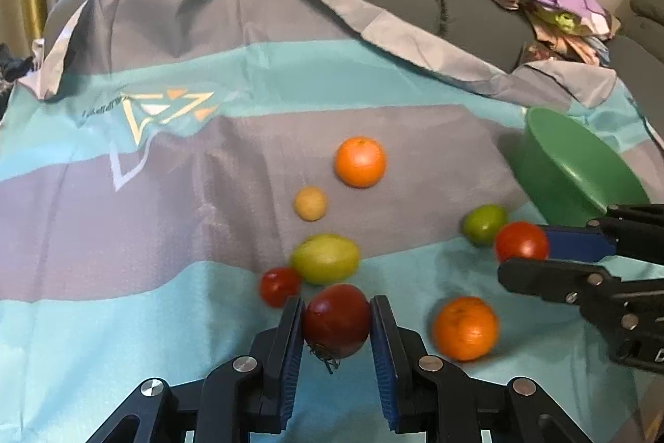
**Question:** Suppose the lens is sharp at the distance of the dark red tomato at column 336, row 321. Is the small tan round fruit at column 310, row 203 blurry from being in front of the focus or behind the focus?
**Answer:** Behind the focus

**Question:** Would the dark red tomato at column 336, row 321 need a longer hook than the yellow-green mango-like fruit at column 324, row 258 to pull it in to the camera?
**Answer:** No

